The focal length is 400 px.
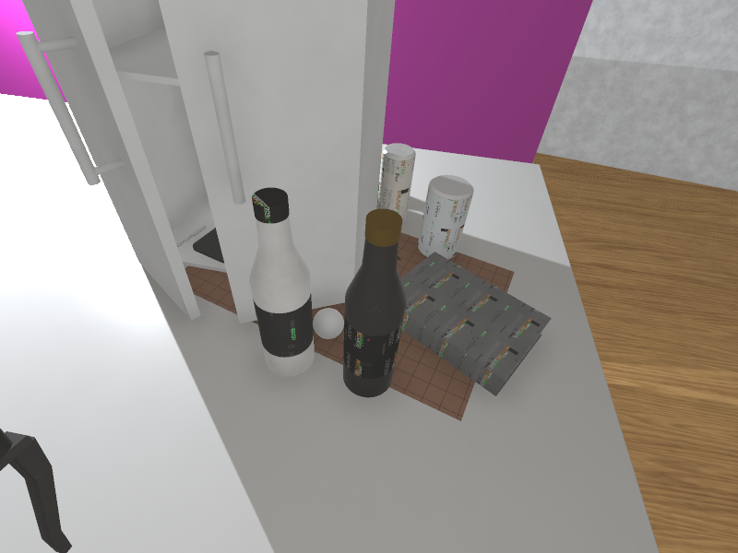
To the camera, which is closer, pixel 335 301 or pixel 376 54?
pixel 376 54

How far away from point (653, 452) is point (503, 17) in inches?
54.37

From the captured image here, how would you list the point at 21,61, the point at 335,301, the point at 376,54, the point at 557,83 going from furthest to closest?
the point at 21,61 > the point at 557,83 > the point at 335,301 > the point at 376,54

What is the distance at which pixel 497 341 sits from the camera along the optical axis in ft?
1.61

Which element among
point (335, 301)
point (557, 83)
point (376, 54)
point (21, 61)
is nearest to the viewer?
point (376, 54)

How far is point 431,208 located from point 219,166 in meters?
0.32

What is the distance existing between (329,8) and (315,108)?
7.9 cm

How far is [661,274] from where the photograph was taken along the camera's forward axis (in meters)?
1.98

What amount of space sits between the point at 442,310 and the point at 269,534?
0.31m

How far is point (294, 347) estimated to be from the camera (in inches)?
17.46

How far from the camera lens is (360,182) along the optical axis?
464 millimetres

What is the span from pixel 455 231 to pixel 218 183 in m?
0.35

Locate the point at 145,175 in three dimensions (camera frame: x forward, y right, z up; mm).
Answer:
(386, -215, 97)

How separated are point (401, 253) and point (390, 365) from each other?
25.9cm

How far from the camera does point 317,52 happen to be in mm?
338

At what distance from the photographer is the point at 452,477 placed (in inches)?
16.00

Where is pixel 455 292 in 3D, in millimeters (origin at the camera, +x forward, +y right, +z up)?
(548, 118, -22)

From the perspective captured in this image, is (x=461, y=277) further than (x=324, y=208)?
Yes

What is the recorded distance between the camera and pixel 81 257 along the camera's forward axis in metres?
0.60

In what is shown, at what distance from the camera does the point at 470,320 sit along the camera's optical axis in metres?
0.51

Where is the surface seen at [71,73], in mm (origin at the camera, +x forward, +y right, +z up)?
(372, -276, 188)

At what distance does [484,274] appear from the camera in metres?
0.63

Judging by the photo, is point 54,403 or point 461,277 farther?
point 461,277
